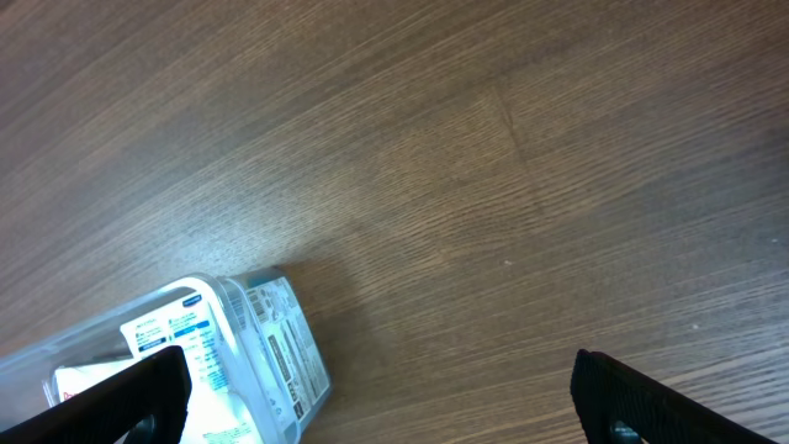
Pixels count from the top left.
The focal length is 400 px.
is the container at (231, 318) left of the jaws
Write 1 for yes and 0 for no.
1

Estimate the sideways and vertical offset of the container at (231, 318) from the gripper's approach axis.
left 95 mm / down 80 mm

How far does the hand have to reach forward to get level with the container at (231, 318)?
118 mm

